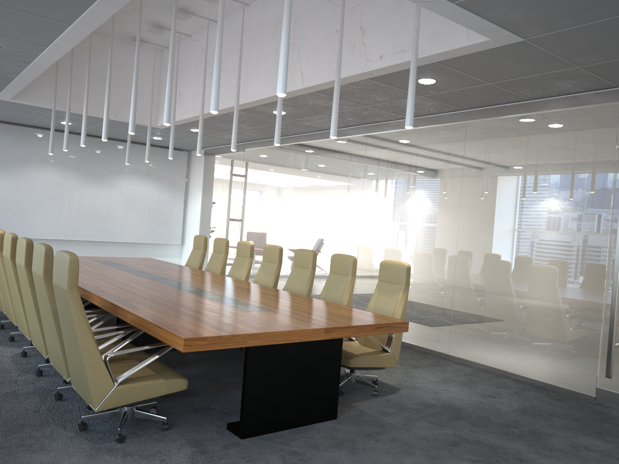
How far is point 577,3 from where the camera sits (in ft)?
12.9

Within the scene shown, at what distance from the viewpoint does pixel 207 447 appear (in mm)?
4058

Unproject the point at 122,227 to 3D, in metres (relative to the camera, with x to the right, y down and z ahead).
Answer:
(-4.67, -0.11, 13.40)

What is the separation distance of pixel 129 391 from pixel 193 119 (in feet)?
21.5

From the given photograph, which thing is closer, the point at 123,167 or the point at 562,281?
the point at 562,281

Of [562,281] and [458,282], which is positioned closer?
[562,281]

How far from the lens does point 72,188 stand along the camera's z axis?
497 inches

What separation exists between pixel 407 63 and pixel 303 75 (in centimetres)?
174

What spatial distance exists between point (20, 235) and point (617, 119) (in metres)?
11.7

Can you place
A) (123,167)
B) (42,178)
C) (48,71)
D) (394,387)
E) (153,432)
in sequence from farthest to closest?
(123,167) → (42,178) → (48,71) → (394,387) → (153,432)

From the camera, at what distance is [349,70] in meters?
6.20

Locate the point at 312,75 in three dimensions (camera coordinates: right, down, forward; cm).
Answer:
(4, -197, 674)

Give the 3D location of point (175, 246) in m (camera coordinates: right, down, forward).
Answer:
(-3.62, 0.40, 14.51)

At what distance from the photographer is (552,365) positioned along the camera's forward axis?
6.34m

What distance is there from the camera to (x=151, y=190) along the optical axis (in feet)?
45.3

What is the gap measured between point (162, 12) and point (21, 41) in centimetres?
329

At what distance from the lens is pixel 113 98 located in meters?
10.2

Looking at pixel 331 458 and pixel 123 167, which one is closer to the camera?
pixel 331 458

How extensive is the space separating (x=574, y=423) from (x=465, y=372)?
1.75m

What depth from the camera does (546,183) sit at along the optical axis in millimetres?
6520

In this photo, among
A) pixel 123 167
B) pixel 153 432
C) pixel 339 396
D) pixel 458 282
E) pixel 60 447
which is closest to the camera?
pixel 60 447

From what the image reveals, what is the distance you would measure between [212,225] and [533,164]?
27.6ft

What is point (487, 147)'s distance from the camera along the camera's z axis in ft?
23.6
